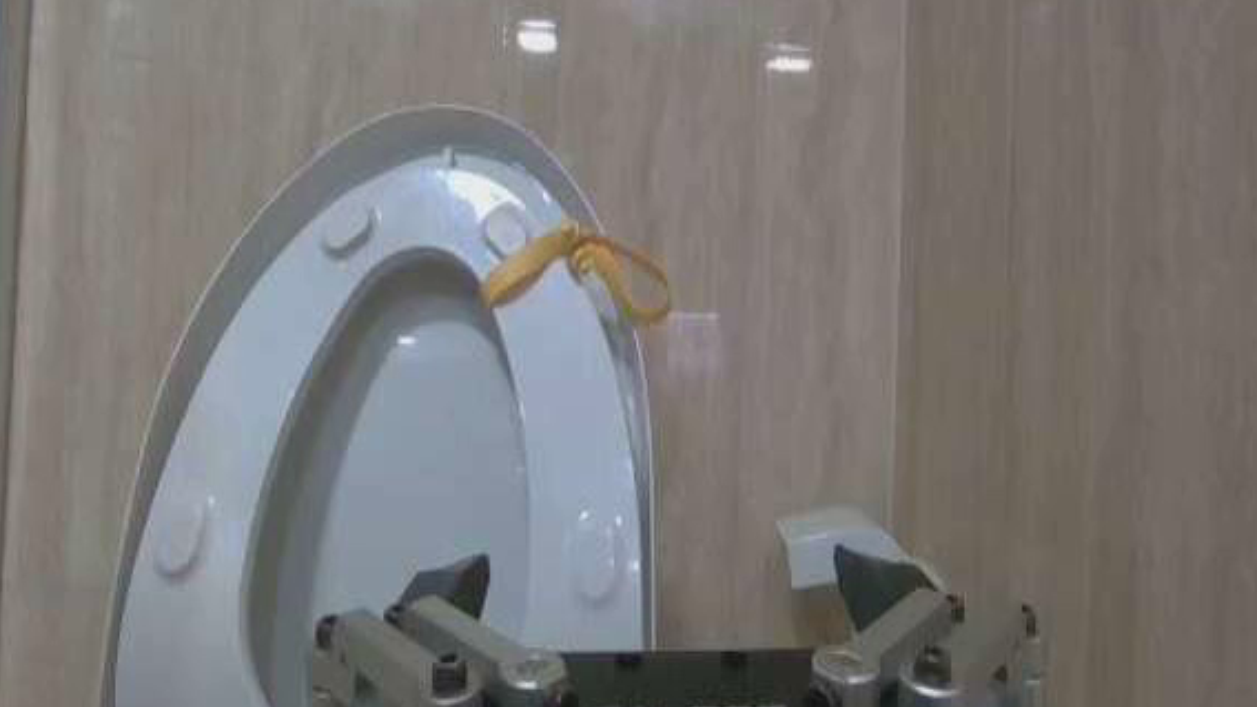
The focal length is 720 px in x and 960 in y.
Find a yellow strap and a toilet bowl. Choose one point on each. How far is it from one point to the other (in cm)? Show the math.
Yellow strap: pixel (590, 253), depth ≈ 55.0 cm
Toilet bowl: pixel (362, 426), depth ≈ 58.0 cm
Gap in the image plane ≈ 21.3 cm
Depth gap = 58.0 - 55.0 = 3.0 cm
Distance = √(gap in the image plane² + depth gap²) = √(21.3² + 3.0²) = 21.5 cm
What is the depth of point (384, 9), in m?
0.734
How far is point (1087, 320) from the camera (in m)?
0.399
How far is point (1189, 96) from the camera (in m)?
0.326
